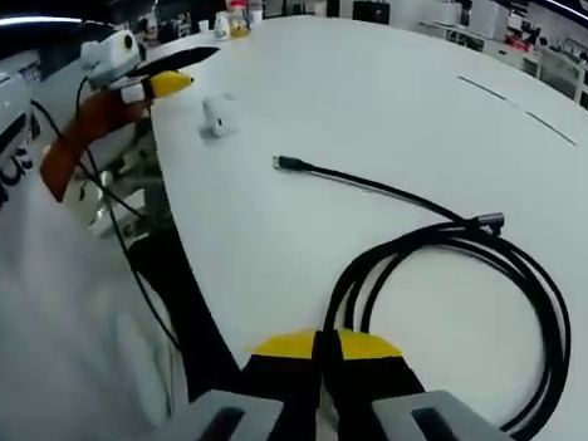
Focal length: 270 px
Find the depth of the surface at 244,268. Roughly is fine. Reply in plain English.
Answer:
About 162mm.
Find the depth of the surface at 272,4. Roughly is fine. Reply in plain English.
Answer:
About 5342mm.
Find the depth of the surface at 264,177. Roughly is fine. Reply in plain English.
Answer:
About 222mm.
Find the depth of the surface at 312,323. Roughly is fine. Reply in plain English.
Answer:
About 135mm.
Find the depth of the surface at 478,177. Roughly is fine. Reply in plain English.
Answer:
About 203mm.
